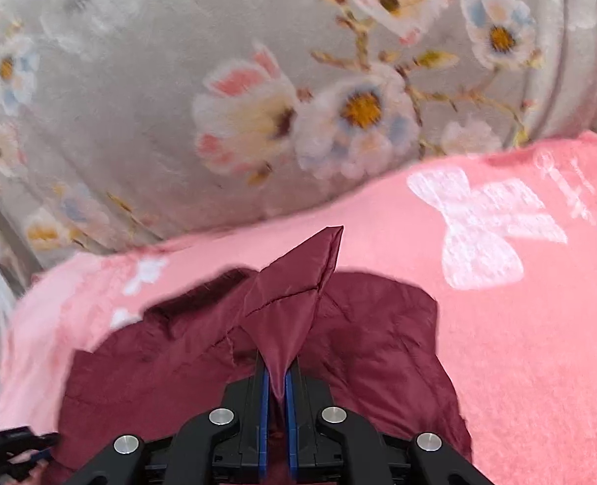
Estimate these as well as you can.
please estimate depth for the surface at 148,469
52 millimetres
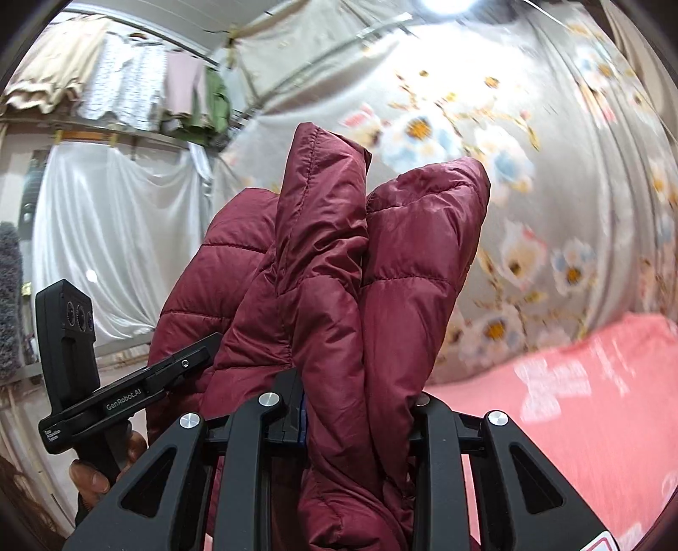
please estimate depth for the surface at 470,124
557 millimetres
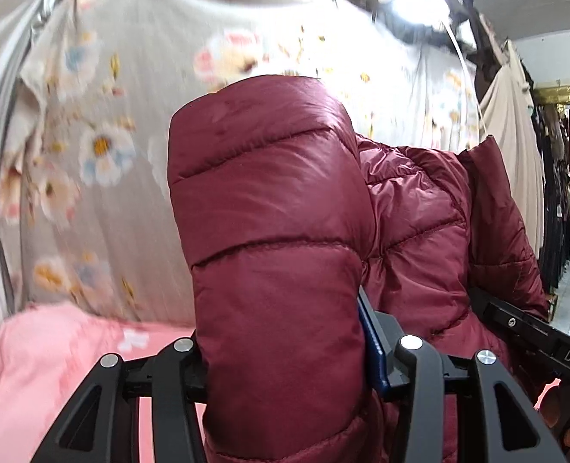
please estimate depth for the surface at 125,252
624 millimetres
